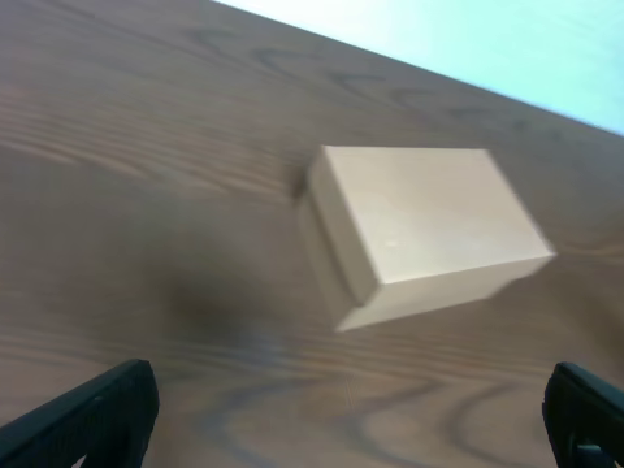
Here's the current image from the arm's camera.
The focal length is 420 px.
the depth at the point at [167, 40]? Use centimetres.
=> The camera is 53.4 cm from the point at [167, 40].
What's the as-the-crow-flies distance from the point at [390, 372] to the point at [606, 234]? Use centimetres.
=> roughly 46.2 cm
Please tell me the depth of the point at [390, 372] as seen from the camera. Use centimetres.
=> That's 37.5 cm.
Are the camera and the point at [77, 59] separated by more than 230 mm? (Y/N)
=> Y
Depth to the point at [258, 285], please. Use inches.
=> I'd estimate 15.1 in.
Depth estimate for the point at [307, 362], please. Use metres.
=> Maybe 0.358 m.
